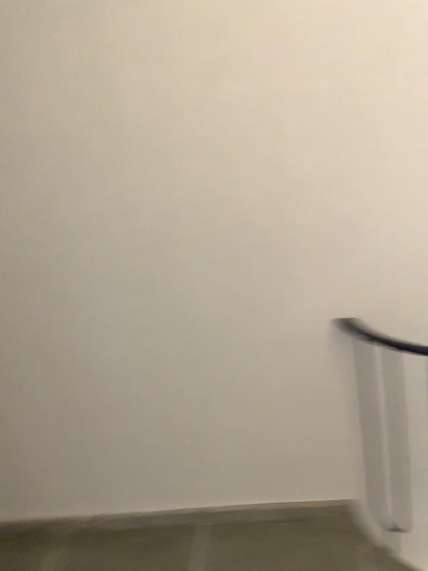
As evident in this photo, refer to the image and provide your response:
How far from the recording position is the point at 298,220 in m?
1.85

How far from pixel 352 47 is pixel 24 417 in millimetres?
2054

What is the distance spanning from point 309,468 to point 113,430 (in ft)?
2.94

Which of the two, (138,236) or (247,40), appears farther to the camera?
(138,236)

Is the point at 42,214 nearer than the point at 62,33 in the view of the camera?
No

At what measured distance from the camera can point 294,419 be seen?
2.06m

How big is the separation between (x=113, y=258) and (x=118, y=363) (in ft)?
1.53

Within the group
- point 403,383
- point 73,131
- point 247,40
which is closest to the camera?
point 247,40

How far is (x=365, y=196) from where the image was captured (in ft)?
5.92

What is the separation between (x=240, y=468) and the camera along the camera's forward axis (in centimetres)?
215

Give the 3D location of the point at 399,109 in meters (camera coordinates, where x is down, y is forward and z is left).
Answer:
(-0.61, 1.72, -0.67)

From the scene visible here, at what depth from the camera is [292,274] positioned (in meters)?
1.90

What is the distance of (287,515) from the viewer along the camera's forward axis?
2.15m

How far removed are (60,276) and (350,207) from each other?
3.96 feet

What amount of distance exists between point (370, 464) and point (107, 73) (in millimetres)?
1936

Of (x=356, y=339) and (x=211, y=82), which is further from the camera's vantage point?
(x=356, y=339)

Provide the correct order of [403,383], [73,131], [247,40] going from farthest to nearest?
[403,383] > [73,131] > [247,40]

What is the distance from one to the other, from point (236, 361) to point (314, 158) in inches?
34.7

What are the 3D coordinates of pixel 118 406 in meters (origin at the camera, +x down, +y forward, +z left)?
(0.57, 2.13, 0.42)

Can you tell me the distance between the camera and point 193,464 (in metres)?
2.17

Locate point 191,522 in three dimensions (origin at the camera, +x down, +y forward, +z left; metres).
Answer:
(1.12, 2.20, 0.10)

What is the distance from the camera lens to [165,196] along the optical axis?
1874 millimetres

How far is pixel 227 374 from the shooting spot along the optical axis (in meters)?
2.04
